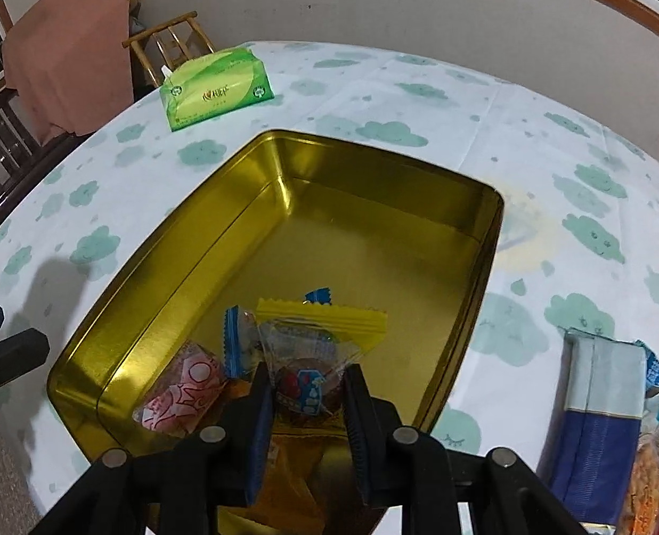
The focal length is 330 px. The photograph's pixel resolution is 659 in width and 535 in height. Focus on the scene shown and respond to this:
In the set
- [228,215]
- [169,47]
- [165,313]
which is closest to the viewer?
[165,313]

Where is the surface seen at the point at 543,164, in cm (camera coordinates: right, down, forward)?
(21.0, -10.2, 25.9)

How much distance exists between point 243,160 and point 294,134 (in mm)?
40

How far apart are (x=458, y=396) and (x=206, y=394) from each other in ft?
0.421

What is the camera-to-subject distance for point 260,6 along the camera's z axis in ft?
3.537

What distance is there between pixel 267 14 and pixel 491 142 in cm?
134.7

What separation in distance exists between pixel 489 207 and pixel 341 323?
0.130 metres

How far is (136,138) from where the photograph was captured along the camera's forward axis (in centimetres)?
36.2

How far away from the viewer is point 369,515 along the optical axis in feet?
0.398

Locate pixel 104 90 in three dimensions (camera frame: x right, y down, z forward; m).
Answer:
(-1.292, -1.077, 1.384)

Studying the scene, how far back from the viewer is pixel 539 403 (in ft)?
0.472

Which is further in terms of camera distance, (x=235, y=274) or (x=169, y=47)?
(x=169, y=47)

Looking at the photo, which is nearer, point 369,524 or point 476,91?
point 369,524

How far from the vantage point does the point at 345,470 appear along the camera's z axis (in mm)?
137

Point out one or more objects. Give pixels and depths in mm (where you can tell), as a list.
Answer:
- blue-and-grey box (601, 424)
- cracker packet (644, 493)
- gold tin (340, 237): 221 mm
- pink packet (186, 392): 134 mm
- blue-edged wrapped snack (234, 338): 162 mm
- orange packet (287, 477): 121 mm

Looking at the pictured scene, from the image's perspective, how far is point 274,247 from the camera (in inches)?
8.73

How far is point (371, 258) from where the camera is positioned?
0.209 m

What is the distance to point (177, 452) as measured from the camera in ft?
0.208
